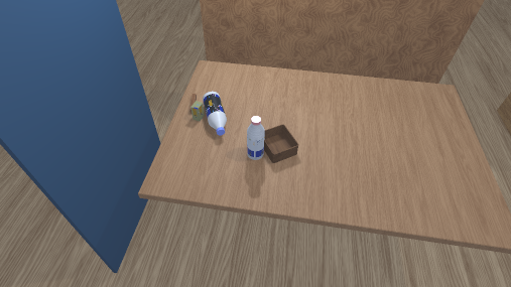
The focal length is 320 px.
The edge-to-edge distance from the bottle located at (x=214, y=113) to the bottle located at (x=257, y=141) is 10.1 cm.
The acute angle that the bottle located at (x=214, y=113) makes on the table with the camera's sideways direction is 74°.
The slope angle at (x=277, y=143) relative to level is 0°.
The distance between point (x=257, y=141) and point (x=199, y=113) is 29.0 cm.
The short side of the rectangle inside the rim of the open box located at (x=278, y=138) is 9.3 cm.
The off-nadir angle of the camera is 39°.
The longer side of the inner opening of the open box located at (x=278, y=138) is 10.4 cm.
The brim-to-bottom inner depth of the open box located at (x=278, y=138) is 4.7 cm.
